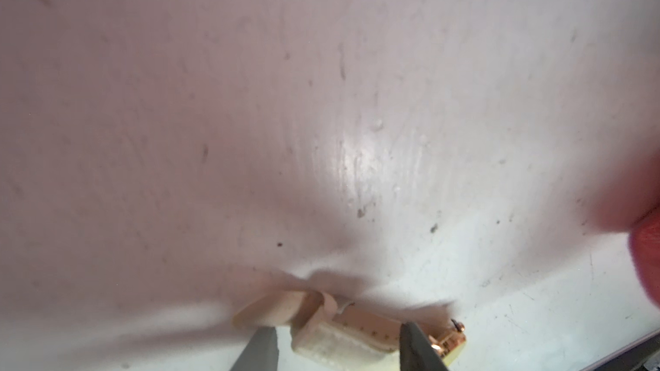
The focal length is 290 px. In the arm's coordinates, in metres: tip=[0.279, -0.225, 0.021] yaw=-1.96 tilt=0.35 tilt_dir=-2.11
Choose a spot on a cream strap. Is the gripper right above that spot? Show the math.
Cream strap: at (341, 339)
Where the gripper would land: (336, 338)
Error right in the picture: about 0.001 m
Error up in the picture: about 0.004 m
Picture right, in the arm's axes = (cos(yaw), sin(yaw)) = (cos(-1.96), sin(-1.96)) = (-0.379, -0.925)
Picture up, in the arm's axes = (-sin(yaw), cos(yaw)) = (0.925, -0.379)
Move = error right * picture right + error up * picture up = 0.001 * (-0.379, -0.925) + 0.004 * (0.925, -0.379) = (0.003, -0.002) m
New position = tip + move = (0.279, -0.225) + (0.003, -0.002) = (0.282, -0.227) m
Distance to move = sqrt(0.003^2 + (-0.002)^2) = 0.004 m
Lined up (within 0.02 m)? 0.004 < 0.02, so yes
